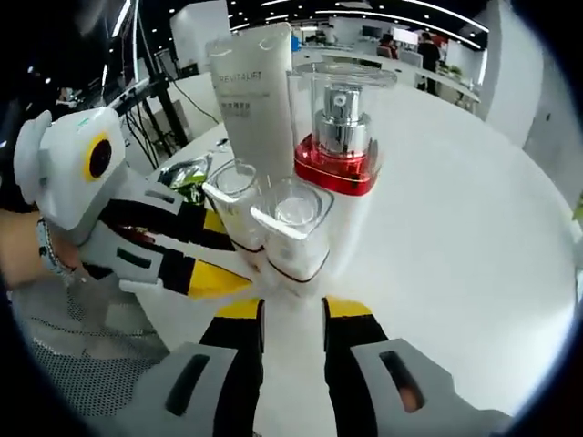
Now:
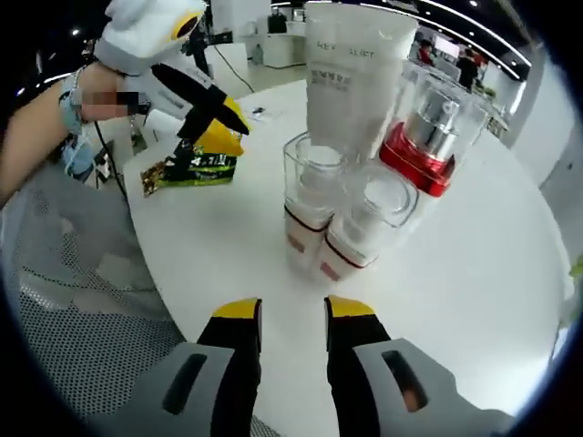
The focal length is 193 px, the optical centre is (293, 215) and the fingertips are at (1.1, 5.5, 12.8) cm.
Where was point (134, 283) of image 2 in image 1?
[138, 328]
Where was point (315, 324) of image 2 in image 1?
[302, 335]
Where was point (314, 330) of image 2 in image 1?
[302, 340]
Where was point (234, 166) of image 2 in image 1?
[203, 202]
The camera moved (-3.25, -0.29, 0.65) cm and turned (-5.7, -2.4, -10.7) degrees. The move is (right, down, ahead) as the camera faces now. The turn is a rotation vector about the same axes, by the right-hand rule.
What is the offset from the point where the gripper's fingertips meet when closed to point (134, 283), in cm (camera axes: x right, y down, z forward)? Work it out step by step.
Same point in image 1: (138, 328)
Lens distortion: too large to triangulate
Depth by eye ≈ 14.9 cm
Right of the camera ≈ -17.6 cm
Down from the camera ≈ 7.6 cm
From the fingertips = (right, down, depth) − fingertips = (-17.6, 7.6, 14.9) − (1.1, 5.5, 12.8) = (-18.7, 2.1, 2.1) cm
If I closed now, would that point be between the fingertips? no
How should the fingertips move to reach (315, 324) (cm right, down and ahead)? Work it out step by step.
Same point in image 1: (302, 335)
Lens distortion: too large to triangulate
Depth by eye ≈ 14.4 cm
Right of the camera ≈ 1.9 cm
Down from the camera ≈ 9.3 cm
From the fingertips = (right, down, depth) − fingertips = (1.9, 9.3, 14.4) − (1.1, 5.5, 12.8) = (0.8, 3.8, 1.6) cm
If I closed now, would that point be between the fingertips? no
